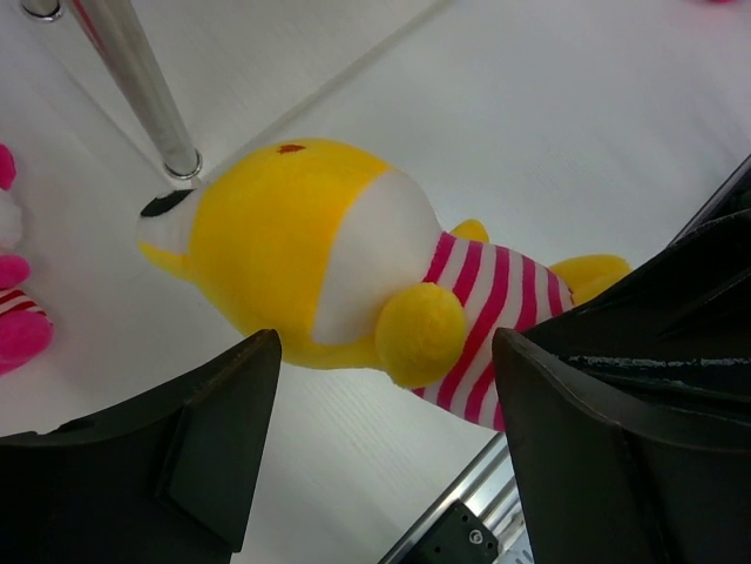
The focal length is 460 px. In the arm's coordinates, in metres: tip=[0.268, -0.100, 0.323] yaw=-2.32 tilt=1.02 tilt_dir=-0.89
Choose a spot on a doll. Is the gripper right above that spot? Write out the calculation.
Doll: pixel (293, 235)
Going straight down, the gripper lands at: (381, 341)
Error right in the picture ≈ -0.030 m
Error up in the picture ≈ 0.036 m
Picture right, in the arm's axes = (cos(yaw), sin(yaw)) = (cos(-2.32), sin(-2.32)) = (-0.681, -0.732)
Picture up, in the arm's axes = (-sin(yaw), cos(yaw)) = (0.732, -0.681)
Move = error right × picture right + error up × picture up = -0.030 × (-0.681, -0.732) + 0.036 × (0.732, -0.681) = (0.047, -0.003) m
Goal = tip + move = (0.268, -0.100) + (0.047, -0.003) = (0.315, -0.103) m
Distance to move = √(0.047² + (-0.003)²) = 0.047 m
Lined up (within 0.02 m)? 0.047 ≥ 0.02, so no
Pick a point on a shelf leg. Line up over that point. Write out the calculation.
Shelf leg: pixel (141, 84)
Going straight down, the gripper lands at: (381, 341)
Error right in the picture ≈ -0.108 m
Error up in the picture ≈ 0.131 m
Picture right, in the arm's axes = (cos(yaw), sin(yaw)) = (cos(-2.32), sin(-2.32)) = (-0.681, -0.732)
Picture up, in the arm's axes = (-sin(yaw), cos(yaw)) = (0.732, -0.681)
Move = error right × picture right + error up × picture up = -0.108 × (-0.681, -0.732) + 0.131 × (0.732, -0.681) = (0.169, -0.010) m
Goal = tip + move = (0.268, -0.100) + (0.169, -0.010) = (0.437, -0.110) m
Distance to move = √(0.169² + (-0.010)²) = 0.169 m
Lined up to begin with (within 0.02 m)? 0.169 ≥ 0.02, so no
